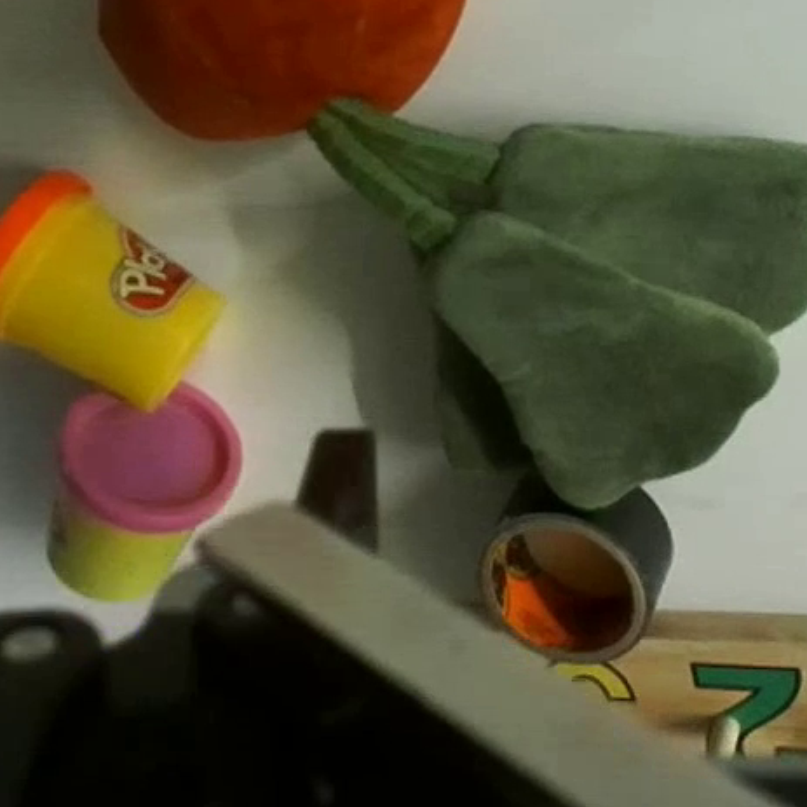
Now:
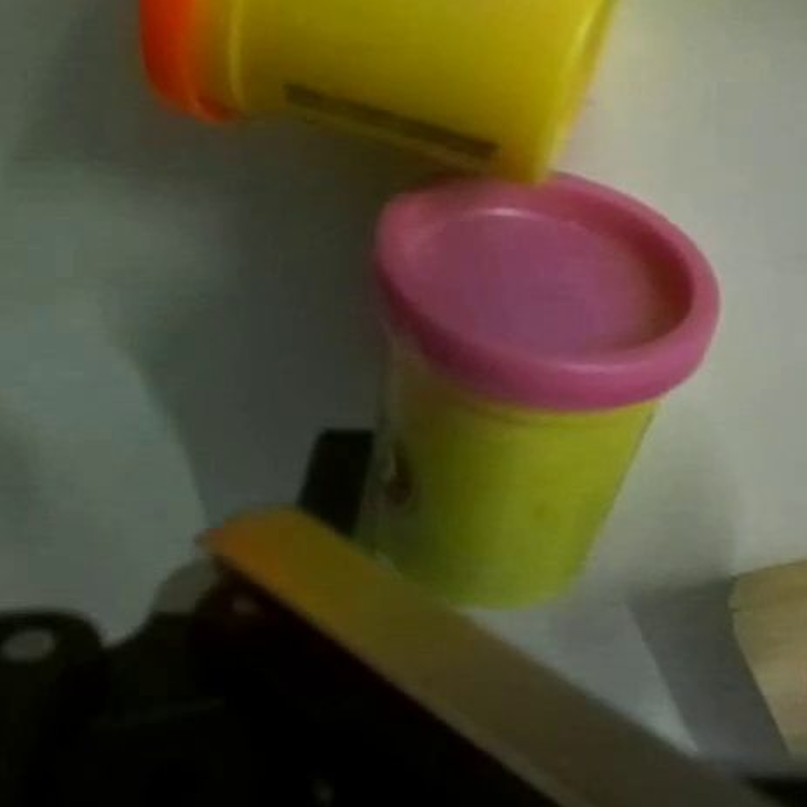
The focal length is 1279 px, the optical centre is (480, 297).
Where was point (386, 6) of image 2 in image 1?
[80, 330]
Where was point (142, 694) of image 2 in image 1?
on the gripper
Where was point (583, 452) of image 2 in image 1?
[147, 546]
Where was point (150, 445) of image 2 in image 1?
out of view
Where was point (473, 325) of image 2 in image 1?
[99, 481]
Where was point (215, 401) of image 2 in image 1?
out of view
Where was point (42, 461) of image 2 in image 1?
out of view
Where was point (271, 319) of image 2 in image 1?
[16, 400]
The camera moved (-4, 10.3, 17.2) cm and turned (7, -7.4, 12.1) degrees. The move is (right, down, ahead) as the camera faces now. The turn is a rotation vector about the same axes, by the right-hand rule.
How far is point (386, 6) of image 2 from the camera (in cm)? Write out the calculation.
In image 1: (80, 330)
Lens distortion: small
Without the rotation = (80, 330) rotated by (-7, 7.4, -12.1) degrees = (282, 548)
Parallax in y = 548 − 6 = 542 px
Pixels from centre = 548 − 297 = 251 px
Depth = (focal length × move down − pixels from centre × move ahead) ÷ parallax = (1279 × 10.3 − 251 × 17.2) ÷ 542 = (13173.7 − 4317.2) ÷ 542 = 8856.5 ÷ 542 = 16.3 cm
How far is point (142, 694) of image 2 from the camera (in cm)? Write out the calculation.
In image 1: it moves with the camera, so can't triangulate
Estimated depth ≈ 10.7 cm
